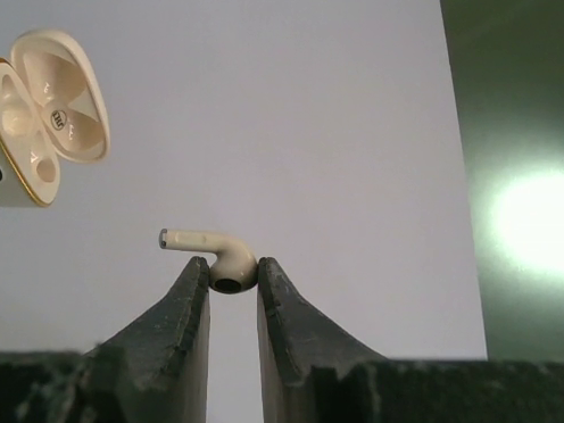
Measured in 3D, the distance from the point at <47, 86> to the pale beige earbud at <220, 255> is 3.0 inches.
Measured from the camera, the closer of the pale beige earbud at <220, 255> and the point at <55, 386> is the point at <55, 386>.
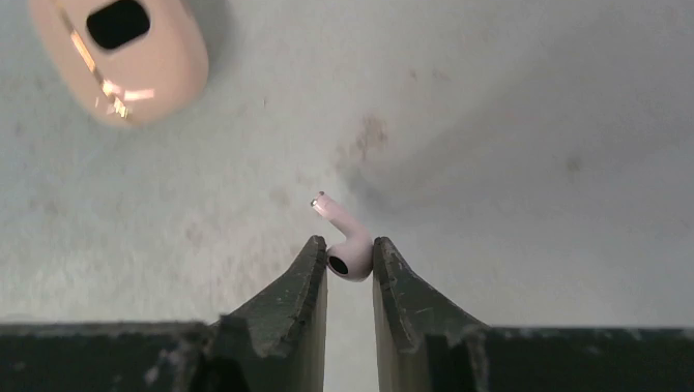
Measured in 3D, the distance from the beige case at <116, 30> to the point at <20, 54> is 2.2 inches.
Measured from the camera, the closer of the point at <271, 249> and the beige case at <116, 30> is the beige case at <116, 30>.
